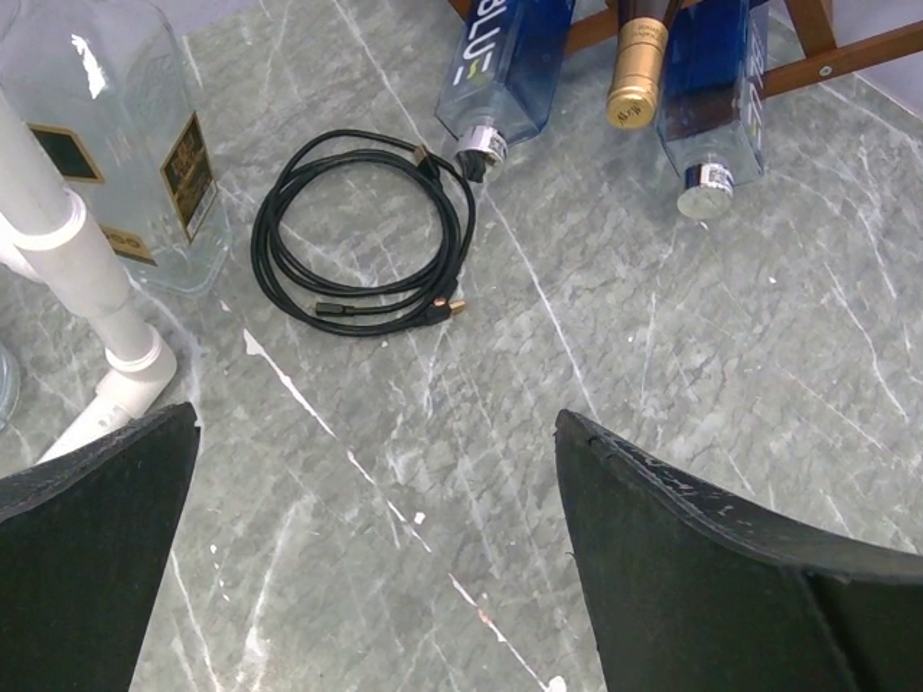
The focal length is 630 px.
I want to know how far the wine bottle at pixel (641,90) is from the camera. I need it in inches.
14.1in or so.

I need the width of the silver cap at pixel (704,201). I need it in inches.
About 1.1in.

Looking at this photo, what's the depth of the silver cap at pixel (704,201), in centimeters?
41.9cm or so.

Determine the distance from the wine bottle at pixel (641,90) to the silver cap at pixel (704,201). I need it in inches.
My estimate is 4.0in.

